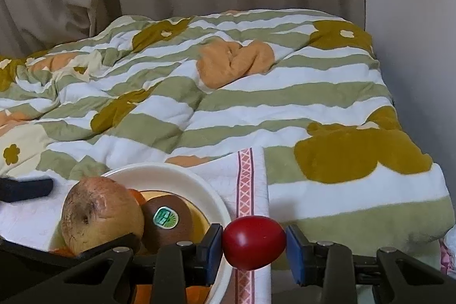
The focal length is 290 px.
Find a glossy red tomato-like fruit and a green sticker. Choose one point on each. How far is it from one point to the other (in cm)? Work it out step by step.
Glossy red tomato-like fruit: pixel (253, 241), depth ~ 12.7 cm
Green sticker: pixel (165, 218), depth ~ 23.8 cm
Offset across the image ~ 7.6 cm
Depth offset = 23.8 - 12.7 = 11.1 cm
Total distance = sqrt(offset across the image**2 + depth offset**2) = sqrt(7.6**2 + 11.1**2) = 13.5 cm
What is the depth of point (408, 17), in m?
0.711
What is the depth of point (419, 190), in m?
0.372
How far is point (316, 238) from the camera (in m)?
0.398
